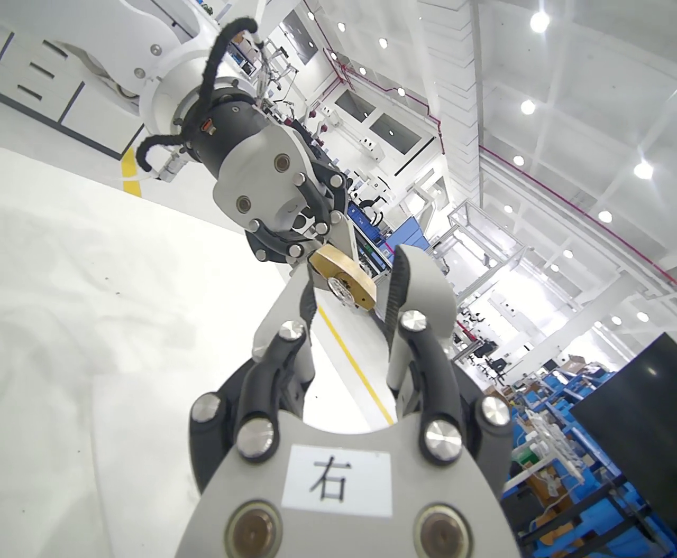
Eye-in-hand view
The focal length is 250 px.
Depth comparison of pixel (547, 169) and the lock at (342, 273): the farther is pixel (547, 169).
Depth comparison of pixel (622, 249) and pixel (346, 375): the farther is pixel (622, 249).
Depth comparison of pixel (519, 287) and pixel (335, 83): the farther is pixel (335, 83).
